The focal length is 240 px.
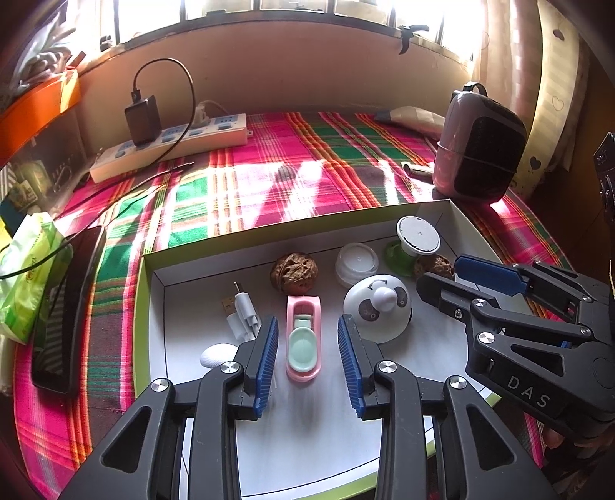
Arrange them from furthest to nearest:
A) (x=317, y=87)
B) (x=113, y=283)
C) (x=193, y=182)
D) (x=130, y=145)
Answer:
(x=317, y=87) → (x=130, y=145) → (x=193, y=182) → (x=113, y=283)

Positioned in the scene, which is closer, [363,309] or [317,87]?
[363,309]

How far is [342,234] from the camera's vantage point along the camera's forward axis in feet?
0.54

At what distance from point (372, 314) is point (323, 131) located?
11.93 inches

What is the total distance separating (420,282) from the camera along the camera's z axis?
0.432 feet

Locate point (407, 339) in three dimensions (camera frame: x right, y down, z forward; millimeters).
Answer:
(63, 50, 135)

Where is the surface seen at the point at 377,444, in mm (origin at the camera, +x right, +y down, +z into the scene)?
(38, 99, 96)

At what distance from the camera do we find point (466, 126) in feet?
0.54

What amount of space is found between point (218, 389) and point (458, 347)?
0.15 m

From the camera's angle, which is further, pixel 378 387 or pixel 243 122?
pixel 243 122

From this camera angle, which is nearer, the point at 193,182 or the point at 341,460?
the point at 341,460

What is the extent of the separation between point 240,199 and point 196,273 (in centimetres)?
8.9

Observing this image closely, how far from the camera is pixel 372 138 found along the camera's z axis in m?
0.33

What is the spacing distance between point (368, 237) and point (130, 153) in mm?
324

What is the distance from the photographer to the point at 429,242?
0.474 feet

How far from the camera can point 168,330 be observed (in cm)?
12.7

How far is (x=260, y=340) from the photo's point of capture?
0.09m

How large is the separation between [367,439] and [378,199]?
20.3cm

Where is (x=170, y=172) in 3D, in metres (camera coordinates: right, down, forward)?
(-0.167, -0.108, 0.240)

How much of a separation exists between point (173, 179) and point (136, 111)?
5.10 inches

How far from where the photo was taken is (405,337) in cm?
13.6

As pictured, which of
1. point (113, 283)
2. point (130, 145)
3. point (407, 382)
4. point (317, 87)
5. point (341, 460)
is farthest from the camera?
point (317, 87)

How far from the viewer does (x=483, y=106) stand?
144 mm
